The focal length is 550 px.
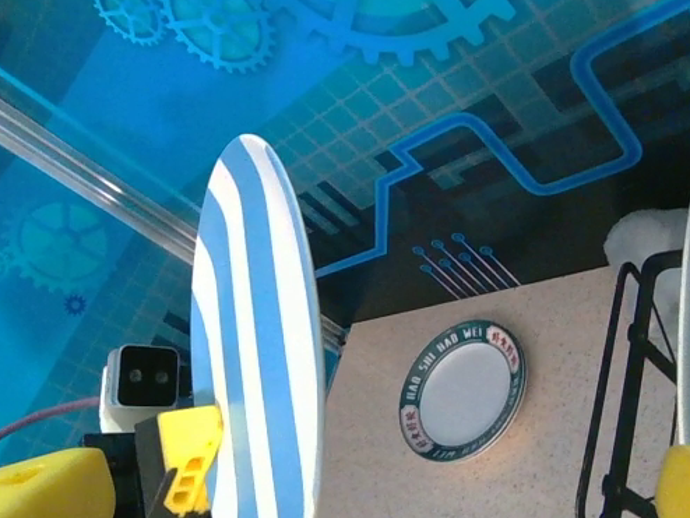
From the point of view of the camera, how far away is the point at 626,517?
496mm

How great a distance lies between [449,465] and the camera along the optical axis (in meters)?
0.685

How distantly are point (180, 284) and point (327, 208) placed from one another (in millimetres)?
311

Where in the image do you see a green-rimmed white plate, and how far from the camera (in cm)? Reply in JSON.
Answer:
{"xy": [468, 390], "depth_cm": 71.5}

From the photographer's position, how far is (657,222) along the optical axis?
1.695 feet

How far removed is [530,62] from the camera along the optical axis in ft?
1.609

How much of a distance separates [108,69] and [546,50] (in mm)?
503

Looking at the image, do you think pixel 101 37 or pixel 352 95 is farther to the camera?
pixel 101 37

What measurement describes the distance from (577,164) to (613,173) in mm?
39

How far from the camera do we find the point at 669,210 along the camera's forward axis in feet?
1.740

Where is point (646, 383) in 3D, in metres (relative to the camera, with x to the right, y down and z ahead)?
(0.317, 0.131, 0.553)

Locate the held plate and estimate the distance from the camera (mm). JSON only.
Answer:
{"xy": [261, 365], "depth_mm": 232}

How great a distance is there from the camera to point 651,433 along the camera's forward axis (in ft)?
1.705

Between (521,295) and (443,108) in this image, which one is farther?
(521,295)

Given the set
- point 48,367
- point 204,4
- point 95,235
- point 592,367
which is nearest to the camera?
point 204,4

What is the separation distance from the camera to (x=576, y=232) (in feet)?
2.124

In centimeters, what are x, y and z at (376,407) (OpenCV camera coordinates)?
(5.0, 23.3, 85.3)

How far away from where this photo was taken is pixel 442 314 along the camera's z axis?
2.816ft

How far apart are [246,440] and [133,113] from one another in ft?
1.940
